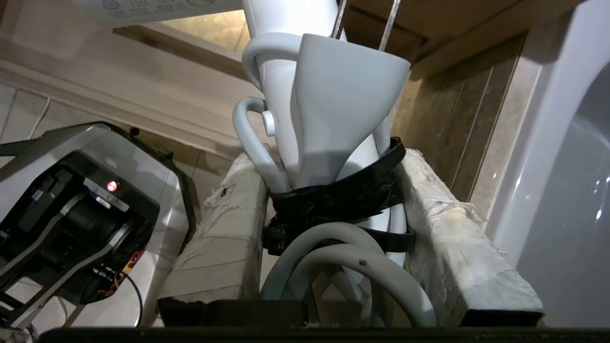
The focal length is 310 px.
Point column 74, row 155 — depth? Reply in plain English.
29.9 in or so.
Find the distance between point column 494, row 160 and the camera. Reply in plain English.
That's 20.2 in.
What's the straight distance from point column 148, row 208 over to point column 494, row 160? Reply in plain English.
They're about 30.8 in apart.
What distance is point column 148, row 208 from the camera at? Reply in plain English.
It's 30.9 in away.
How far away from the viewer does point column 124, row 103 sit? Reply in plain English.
Somewhere near 29.4 in.
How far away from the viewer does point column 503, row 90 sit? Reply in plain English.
20.8 in from the camera.
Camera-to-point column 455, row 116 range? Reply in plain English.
Depth: 25.9 in.
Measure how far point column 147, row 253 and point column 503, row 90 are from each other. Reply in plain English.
Just about 34.2 in.
